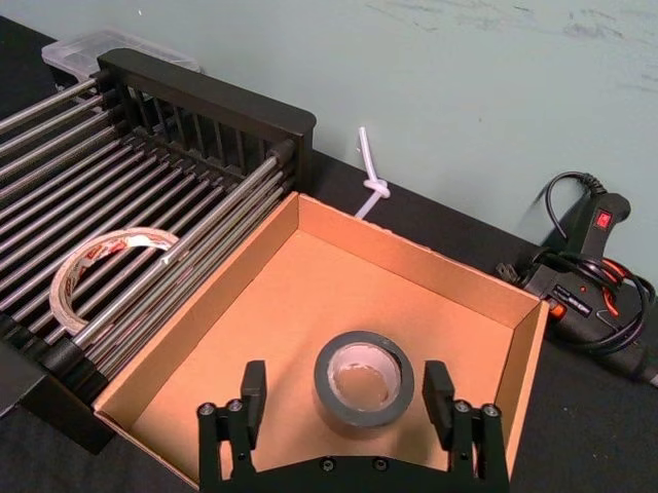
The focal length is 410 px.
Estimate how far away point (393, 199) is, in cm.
38.2
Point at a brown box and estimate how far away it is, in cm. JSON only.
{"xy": [319, 274], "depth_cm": 31.7}
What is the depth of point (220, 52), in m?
0.422
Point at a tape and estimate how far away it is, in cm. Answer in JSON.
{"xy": [364, 374], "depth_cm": 26.5}
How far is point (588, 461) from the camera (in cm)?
23.9
